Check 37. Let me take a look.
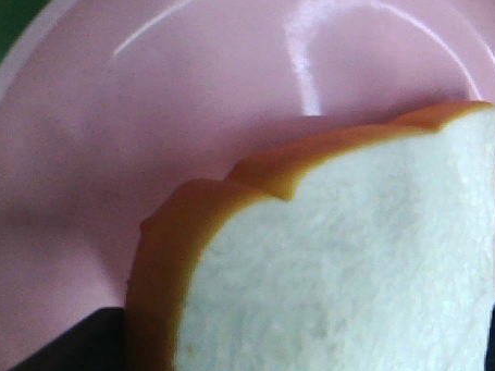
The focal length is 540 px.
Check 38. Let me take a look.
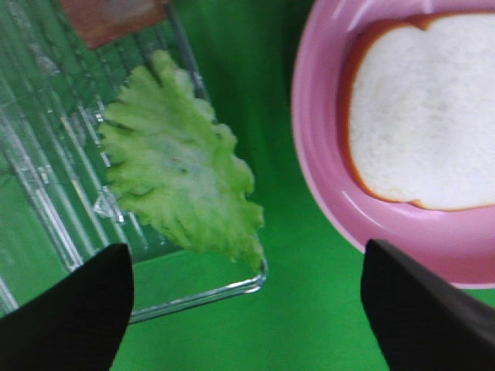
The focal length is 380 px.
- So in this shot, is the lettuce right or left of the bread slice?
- Left
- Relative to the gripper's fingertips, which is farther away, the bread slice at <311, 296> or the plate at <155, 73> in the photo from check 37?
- The plate
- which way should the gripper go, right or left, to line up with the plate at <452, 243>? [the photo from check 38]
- Right
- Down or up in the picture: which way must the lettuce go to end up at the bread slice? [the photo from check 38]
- Up
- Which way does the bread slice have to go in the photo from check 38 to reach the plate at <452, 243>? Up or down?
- Down
